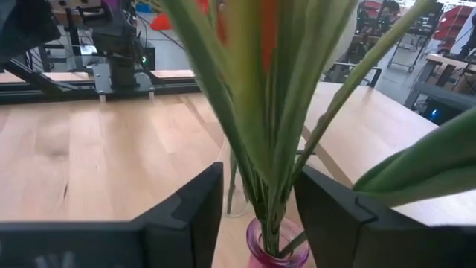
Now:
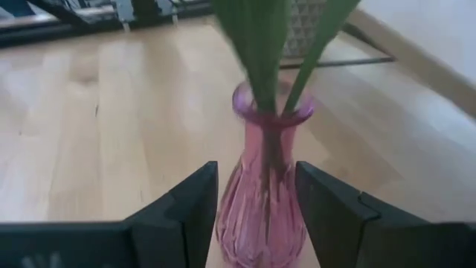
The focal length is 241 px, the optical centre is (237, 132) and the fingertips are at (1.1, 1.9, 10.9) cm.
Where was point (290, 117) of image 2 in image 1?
[288, 257]
